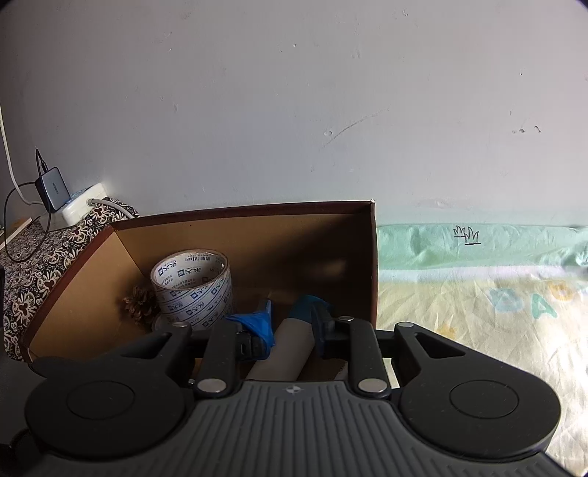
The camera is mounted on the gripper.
The depth of the point at (293, 243) is 0.262 m.
The camera is separated from the point at (527, 238) by 0.224 m.
Judging by eye, the point at (113, 87) is 0.265 m from the camera.
In this image, the depth of the point at (113, 106) is roughly 0.284 m.
